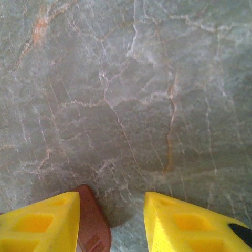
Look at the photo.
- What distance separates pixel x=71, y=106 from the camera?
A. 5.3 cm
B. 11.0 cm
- B
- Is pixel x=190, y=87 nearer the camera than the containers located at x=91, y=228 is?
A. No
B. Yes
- B
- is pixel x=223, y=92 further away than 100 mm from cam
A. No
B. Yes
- A
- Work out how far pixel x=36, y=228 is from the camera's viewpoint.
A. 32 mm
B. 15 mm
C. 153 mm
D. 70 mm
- D
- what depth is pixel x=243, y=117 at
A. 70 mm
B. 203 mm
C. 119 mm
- A
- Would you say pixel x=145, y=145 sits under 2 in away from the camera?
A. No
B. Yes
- A
